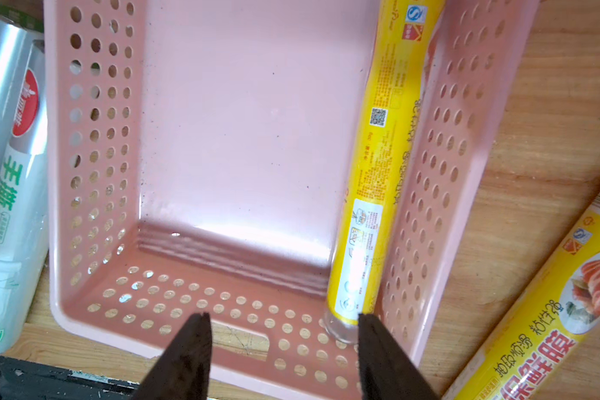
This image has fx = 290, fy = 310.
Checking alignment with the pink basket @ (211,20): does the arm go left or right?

Should be left.

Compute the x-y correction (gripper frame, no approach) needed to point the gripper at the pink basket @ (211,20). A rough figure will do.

You'd move 3 inches left and 3 inches up.

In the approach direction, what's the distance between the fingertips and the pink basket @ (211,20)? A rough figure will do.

Around 8 inches forward.

